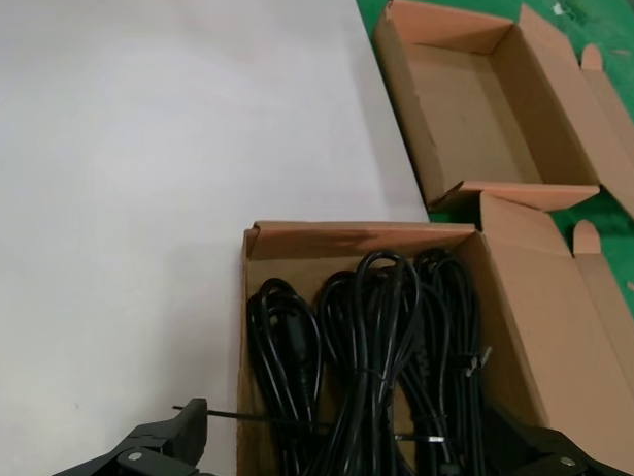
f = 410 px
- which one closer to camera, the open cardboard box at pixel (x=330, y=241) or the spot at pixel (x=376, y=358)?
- the spot at pixel (x=376, y=358)
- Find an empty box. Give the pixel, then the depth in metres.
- (x=455, y=102), 0.476 metres
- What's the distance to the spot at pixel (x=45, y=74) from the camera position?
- 0.320 metres
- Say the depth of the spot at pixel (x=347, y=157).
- 0.383 metres
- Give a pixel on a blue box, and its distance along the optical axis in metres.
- I can't spot any blue box.
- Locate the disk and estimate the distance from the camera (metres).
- I can't see the disk here.
